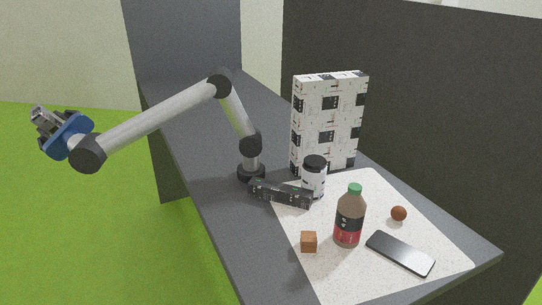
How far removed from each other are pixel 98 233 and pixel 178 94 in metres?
1.548

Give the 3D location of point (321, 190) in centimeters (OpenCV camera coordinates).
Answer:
(13.8, 10.5, 89.1)

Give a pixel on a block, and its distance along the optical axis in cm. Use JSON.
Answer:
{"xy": [308, 241], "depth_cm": 72.4}

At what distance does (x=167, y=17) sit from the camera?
1682 millimetres

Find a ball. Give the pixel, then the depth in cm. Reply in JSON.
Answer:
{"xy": [398, 213], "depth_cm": 81.6}

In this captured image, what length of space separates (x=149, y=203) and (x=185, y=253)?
1.819 ft

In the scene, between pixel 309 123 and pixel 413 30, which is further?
pixel 413 30

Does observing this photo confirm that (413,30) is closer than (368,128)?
Yes

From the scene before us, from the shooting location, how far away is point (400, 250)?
74.1cm

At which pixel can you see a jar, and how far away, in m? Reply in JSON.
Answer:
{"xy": [314, 175], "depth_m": 0.856}

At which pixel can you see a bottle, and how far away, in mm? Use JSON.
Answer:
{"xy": [349, 217], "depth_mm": 708}

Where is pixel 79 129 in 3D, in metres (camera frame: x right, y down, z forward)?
(-0.464, -0.056, 0.790)

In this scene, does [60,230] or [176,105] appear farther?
[60,230]

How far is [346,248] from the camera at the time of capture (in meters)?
0.754

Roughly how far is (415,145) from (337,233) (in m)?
0.717

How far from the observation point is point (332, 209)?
2.863ft

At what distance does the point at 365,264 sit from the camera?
0.717 meters

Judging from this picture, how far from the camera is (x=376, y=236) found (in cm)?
77.9

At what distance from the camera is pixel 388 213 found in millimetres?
862

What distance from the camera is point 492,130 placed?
1010 millimetres

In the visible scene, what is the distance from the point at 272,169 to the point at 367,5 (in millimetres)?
837
